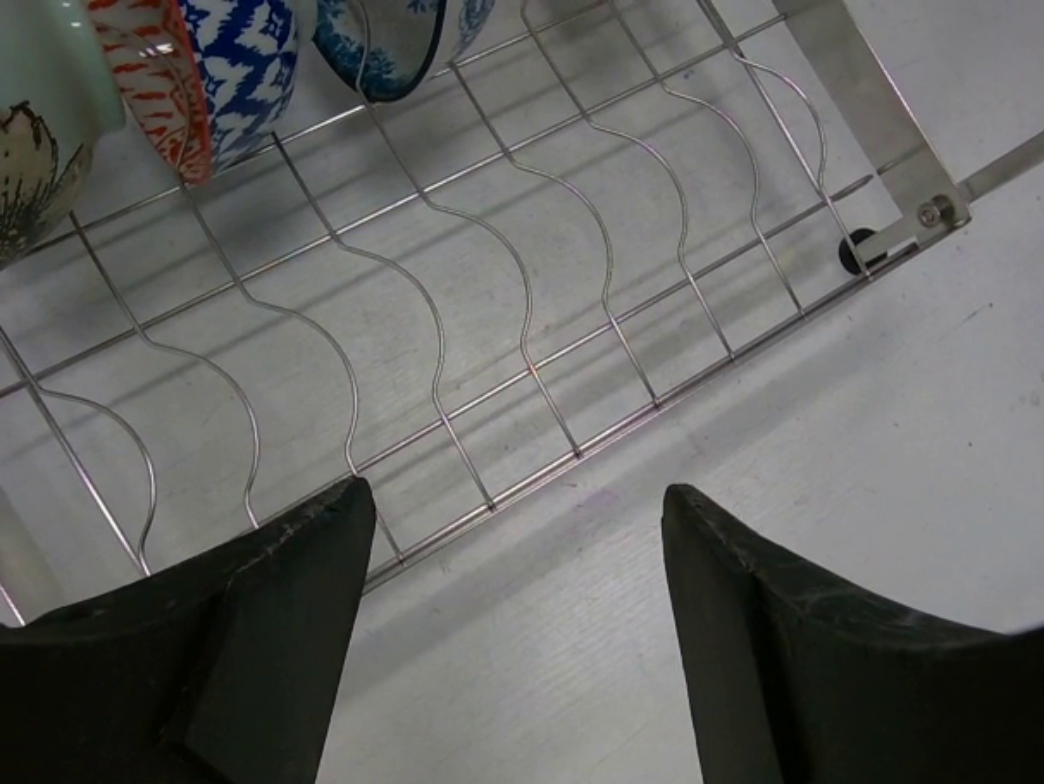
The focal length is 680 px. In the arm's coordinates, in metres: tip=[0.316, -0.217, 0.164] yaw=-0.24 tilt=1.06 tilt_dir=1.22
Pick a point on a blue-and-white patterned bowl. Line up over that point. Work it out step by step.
Blue-and-white patterned bowl: at (243, 38)
Going straight down, the gripper lands at: (460, 512)
Offset right in the image ≈ -0.074 m
Offset up in the image ≈ 0.128 m
Image right, in the arm's axes = (cos(yaw), sin(yaw)) = (cos(-0.24), sin(-0.24)) = (0.971, -0.238)
Image up, in the arm's axes = (-sin(yaw), cos(yaw)) = (0.238, 0.971)
Move = offset right * image right + offset up * image up = -0.074 * (0.971, -0.238) + 0.128 * (0.238, 0.971) = (-0.041, 0.142) m
New position = tip + move = (0.316, -0.217) + (-0.041, 0.142) = (0.275, -0.075) m
Length of the move = sqrt((-0.041)^2 + 0.142^2) = 0.148 m
Lined up already (within 0.02 m)? 0.148 >= 0.02, so no
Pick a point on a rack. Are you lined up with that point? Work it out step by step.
Rack: at (445, 292)
Going straight down, the gripper lands at: (460, 512)
Offset right in the image ≈ -0.009 m
Offset up in the image ≈ 0.098 m
Image right, in the arm's axes = (cos(yaw), sin(yaw)) = (cos(-0.24), sin(-0.24)) = (0.971, -0.238)
Image up, in the arm's axes = (-sin(yaw), cos(yaw)) = (0.238, 0.971)
Move = offset right * image right + offset up * image up = -0.009 * (0.971, -0.238) + 0.098 * (0.238, 0.971) = (0.015, 0.097) m
New position = tip + move = (0.316, -0.217) + (0.015, 0.097) = (0.331, -0.120) m
Length of the move = sqrt(0.015^2 + 0.097^2) = 0.098 m
Lined up (within 0.02 m)? 0.098 >= 0.02, so no
